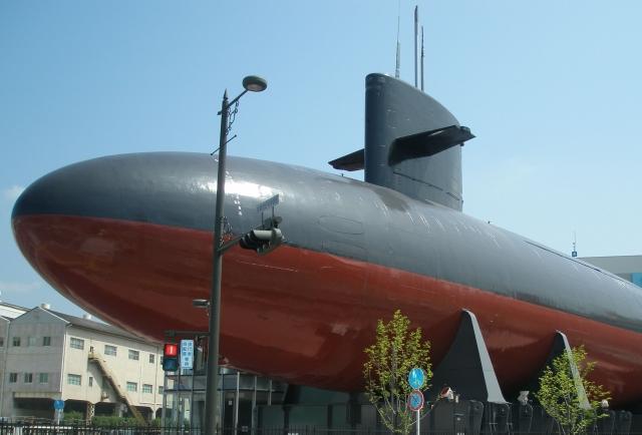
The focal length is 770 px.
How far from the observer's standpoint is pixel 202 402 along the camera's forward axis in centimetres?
2941

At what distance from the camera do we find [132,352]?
2525 inches

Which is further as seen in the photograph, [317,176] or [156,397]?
[156,397]

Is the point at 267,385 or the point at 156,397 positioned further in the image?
the point at 156,397

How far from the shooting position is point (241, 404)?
27.8 meters

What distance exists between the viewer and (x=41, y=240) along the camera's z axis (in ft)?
47.9

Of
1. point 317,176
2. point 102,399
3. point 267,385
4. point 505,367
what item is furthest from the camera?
point 102,399

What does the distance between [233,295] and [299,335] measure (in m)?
2.08

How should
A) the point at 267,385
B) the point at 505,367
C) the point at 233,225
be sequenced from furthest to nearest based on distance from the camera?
1. the point at 267,385
2. the point at 505,367
3. the point at 233,225

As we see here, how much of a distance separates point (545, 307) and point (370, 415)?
20.4 feet

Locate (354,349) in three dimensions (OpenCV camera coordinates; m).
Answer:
(0.78, 3.05, 17.73)

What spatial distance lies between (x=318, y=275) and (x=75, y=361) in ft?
155

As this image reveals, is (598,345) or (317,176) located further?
(598,345)

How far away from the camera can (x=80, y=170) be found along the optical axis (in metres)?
15.1

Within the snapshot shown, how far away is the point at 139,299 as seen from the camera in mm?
15086

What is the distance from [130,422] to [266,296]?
42.8 meters

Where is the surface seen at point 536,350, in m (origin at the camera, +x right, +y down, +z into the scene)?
(6.28, 3.88, 22.39)

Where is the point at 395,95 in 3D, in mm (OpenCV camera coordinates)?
(2154, -3513, 22125)

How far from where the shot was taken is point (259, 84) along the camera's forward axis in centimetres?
1266

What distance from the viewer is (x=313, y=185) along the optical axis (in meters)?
17.2

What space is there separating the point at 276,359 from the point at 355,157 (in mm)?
10180

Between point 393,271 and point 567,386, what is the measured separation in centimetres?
711

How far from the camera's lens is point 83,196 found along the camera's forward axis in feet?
47.5
